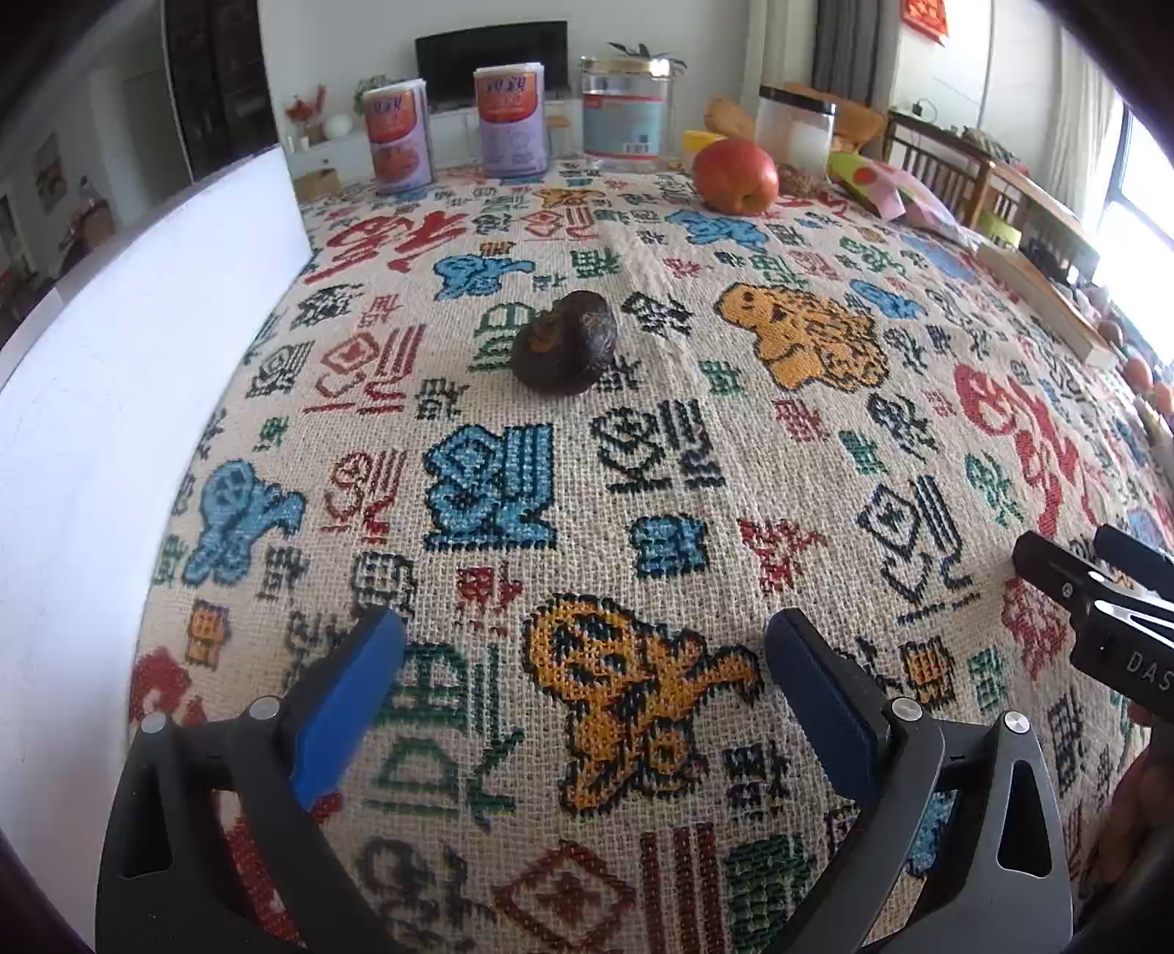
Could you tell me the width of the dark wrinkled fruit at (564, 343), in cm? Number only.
4.1
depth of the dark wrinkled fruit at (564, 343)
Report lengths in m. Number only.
0.150
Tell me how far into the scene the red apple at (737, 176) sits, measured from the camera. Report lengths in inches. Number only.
10.3
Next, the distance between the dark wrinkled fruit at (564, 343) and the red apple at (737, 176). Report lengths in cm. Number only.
24.0
